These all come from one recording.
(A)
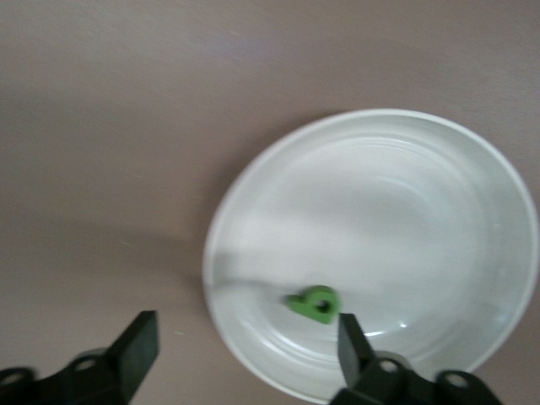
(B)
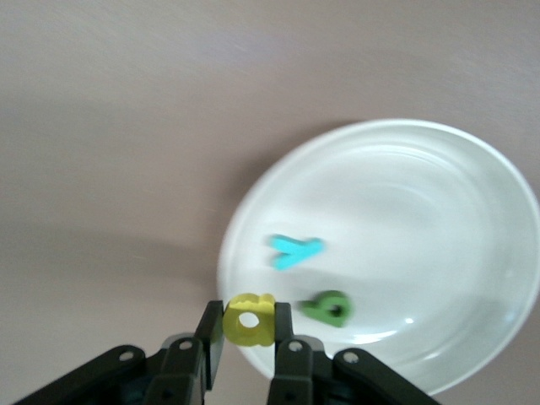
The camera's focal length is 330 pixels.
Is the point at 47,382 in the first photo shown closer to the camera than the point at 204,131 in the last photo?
Yes

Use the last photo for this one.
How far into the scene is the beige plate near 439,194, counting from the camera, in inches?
8.1

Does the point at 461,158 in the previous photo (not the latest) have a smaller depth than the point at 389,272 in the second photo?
Yes

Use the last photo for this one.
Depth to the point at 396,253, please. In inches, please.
8.6

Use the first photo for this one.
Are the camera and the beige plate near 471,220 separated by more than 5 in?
Yes

